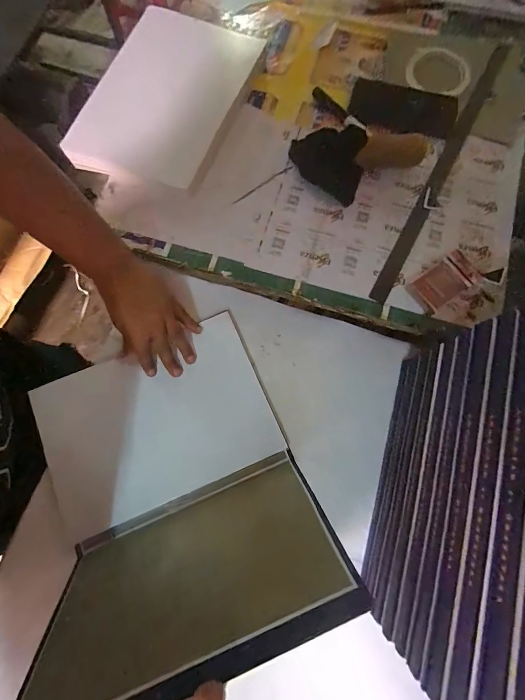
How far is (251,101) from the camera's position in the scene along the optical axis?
1.716 ft

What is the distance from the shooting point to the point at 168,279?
446 mm

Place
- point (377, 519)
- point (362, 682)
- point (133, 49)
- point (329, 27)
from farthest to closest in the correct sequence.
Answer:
point (329, 27), point (133, 49), point (362, 682), point (377, 519)

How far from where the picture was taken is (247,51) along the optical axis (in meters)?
0.483

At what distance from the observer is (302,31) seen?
1.847 feet

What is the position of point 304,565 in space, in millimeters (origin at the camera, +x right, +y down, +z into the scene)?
(40, 209, 320)

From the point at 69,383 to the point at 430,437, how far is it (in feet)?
1.502

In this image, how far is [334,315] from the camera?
1.551 feet

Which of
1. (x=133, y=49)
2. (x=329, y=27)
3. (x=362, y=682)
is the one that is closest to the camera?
(x=362, y=682)

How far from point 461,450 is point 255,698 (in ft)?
1.460

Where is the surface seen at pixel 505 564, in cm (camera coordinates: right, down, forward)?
(15.4, 13.6, 21.3)

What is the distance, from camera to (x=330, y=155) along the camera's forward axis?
0.482 meters

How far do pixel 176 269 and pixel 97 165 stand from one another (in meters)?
0.217

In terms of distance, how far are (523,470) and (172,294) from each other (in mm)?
399

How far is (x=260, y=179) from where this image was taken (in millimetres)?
494

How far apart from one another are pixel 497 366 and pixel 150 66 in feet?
2.061

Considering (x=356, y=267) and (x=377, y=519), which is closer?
(x=377, y=519)

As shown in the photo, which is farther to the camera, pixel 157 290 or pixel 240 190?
pixel 240 190

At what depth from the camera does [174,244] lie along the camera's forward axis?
0.469 metres

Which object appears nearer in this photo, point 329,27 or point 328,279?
point 328,279

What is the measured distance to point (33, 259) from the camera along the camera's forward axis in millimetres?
1234

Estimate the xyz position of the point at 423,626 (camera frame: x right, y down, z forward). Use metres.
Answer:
(0.132, 0.227, 0.273)

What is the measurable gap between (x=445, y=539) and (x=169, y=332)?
0.366 m
